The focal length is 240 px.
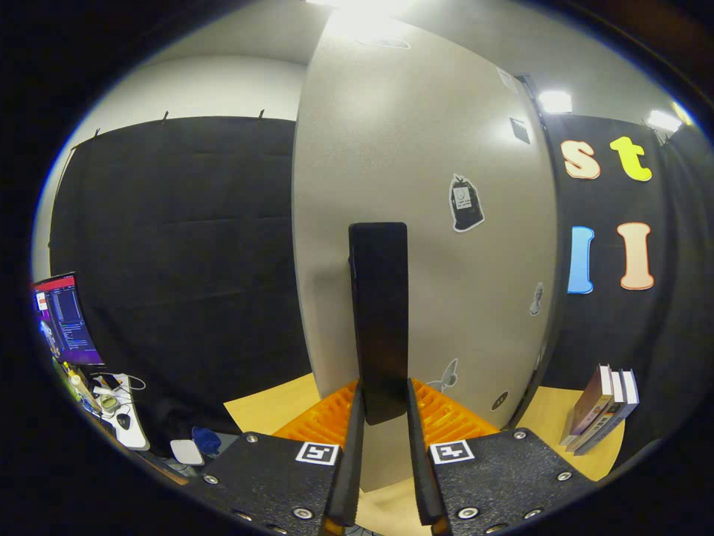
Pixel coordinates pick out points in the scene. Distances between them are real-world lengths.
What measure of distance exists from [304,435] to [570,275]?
102.6 cm

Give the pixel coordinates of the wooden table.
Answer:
[264, 406]

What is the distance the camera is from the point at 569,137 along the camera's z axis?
0.572 m

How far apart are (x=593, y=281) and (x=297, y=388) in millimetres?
1179

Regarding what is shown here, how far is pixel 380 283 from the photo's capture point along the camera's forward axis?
10.0cm

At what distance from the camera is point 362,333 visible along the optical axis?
10.1 centimetres

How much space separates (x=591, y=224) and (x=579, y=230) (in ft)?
0.210

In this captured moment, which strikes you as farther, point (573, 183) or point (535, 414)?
point (573, 183)

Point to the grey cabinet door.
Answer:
(420, 223)

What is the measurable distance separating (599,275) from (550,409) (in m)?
0.591

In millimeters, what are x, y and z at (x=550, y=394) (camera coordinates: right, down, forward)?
(588, 453, 477)

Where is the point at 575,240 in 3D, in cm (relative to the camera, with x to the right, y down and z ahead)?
(82.1, -13.8, 64.9)

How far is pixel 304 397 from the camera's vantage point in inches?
26.24

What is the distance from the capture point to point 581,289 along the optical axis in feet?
2.064

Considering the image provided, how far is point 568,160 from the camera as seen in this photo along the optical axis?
0.609m

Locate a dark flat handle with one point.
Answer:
(378,320)

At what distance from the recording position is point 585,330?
596 mm

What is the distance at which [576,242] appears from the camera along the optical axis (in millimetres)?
647
